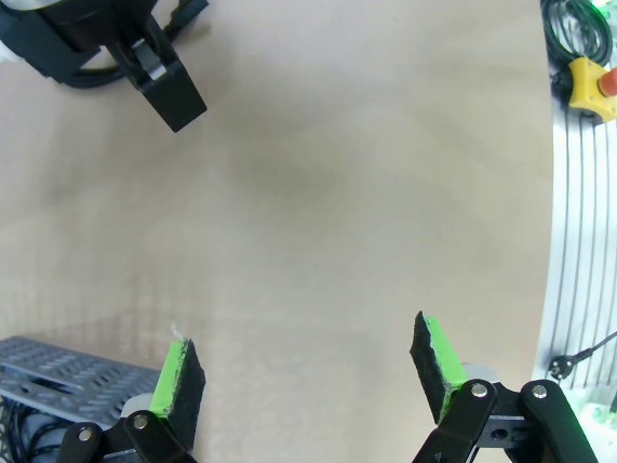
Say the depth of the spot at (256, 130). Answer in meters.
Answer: 0.308 meters
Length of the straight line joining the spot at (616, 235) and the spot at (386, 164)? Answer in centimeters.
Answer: 44.6 centimeters
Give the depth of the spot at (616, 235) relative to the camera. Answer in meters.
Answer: 0.473 meters
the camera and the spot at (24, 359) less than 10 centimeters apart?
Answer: No
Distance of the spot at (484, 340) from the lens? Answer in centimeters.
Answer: 31.4 centimeters
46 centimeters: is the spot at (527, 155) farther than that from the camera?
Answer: No
